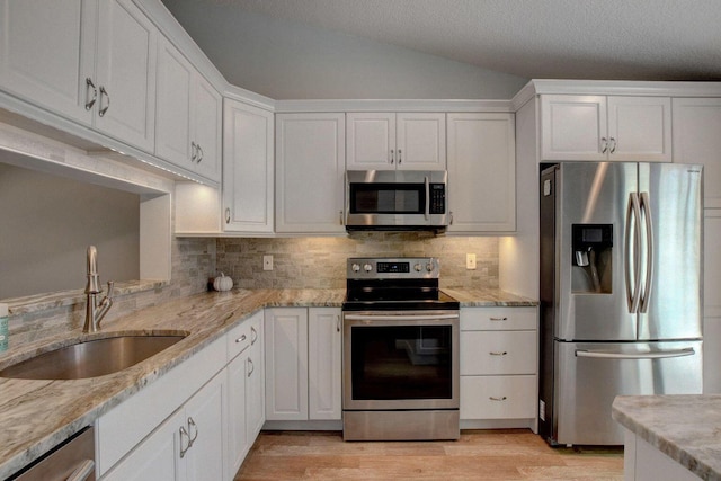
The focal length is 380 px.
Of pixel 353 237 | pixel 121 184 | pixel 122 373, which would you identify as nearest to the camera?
pixel 122 373

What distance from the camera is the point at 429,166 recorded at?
2.70 meters

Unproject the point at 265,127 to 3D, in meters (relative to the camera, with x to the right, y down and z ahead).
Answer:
(-0.67, -0.80, 2.67)

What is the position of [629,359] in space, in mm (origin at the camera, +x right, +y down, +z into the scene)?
(1551, 689, 2182)

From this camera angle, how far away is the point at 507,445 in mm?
2340

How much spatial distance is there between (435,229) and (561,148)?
3.17 ft

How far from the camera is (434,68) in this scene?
2.98 meters

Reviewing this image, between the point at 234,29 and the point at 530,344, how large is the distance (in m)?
3.10

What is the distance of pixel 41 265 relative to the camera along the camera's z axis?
72.3 inches

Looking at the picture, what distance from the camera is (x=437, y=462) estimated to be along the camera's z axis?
2166 mm

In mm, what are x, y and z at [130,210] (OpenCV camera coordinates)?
(-1436, -190, 2355)

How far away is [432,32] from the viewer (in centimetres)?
264

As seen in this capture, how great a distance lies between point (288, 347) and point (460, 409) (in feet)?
3.80

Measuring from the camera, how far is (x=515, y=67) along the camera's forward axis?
2.88 meters

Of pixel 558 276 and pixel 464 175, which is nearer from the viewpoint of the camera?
pixel 558 276

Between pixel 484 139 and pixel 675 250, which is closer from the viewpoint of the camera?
pixel 675 250

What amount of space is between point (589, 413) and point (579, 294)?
2.32ft

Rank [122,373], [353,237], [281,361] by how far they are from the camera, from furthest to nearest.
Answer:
[353,237] > [281,361] > [122,373]

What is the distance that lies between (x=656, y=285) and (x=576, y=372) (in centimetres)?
68

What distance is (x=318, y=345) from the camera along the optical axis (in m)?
2.41

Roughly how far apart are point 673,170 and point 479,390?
1.73m

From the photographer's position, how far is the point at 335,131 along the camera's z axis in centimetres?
271

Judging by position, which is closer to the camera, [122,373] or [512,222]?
[122,373]
